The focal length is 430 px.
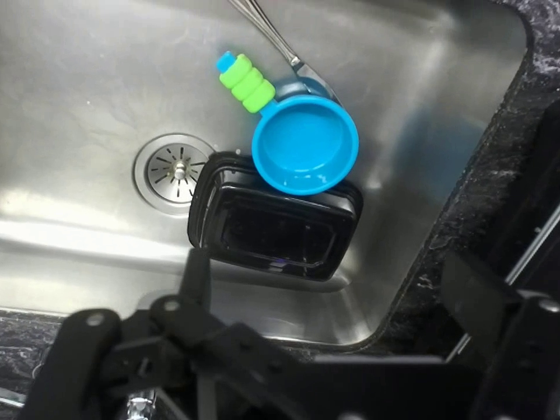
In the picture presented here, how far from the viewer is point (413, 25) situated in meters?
0.462

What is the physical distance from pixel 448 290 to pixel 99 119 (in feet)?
1.427

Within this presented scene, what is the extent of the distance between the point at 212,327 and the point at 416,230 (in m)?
0.424

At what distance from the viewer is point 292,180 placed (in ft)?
1.671

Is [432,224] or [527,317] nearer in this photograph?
[527,317]

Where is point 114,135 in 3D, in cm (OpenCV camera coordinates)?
(-19.4, -8.8, 49.0)

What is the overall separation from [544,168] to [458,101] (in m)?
0.109

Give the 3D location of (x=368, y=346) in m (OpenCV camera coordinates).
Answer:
(0.108, 0.168, 0.535)

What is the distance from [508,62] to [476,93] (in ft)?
0.142

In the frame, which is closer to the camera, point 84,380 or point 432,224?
point 84,380

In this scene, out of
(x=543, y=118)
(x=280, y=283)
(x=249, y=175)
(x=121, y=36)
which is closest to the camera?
(x=543, y=118)

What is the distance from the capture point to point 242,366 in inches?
3.32

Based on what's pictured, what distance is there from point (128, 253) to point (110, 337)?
1.654 feet

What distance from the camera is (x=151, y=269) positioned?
0.580 meters

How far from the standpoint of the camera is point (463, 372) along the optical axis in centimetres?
9.7

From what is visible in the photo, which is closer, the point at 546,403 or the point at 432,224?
the point at 546,403

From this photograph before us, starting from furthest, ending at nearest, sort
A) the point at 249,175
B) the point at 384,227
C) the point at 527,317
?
1. the point at 384,227
2. the point at 249,175
3. the point at 527,317

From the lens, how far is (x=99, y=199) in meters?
0.531

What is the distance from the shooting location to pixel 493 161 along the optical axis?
1.357 feet

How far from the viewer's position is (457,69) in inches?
18.03

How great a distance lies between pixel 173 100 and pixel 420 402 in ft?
1.472

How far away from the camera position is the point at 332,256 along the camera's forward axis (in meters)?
0.559

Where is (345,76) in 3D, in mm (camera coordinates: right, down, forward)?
(72, -149, 484)
